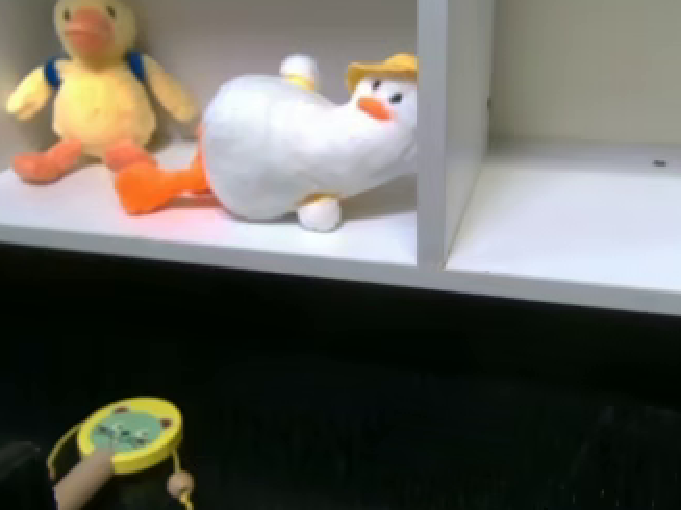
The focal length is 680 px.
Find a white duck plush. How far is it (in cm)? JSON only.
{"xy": [309, 146], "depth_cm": 33.9}
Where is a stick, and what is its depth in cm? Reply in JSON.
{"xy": [125, 440], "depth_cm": 32.9}
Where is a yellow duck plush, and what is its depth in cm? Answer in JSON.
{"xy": [92, 80], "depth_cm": 44.0}
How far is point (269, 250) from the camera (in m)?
0.34
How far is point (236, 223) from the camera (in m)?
0.37
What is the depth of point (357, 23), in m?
0.45
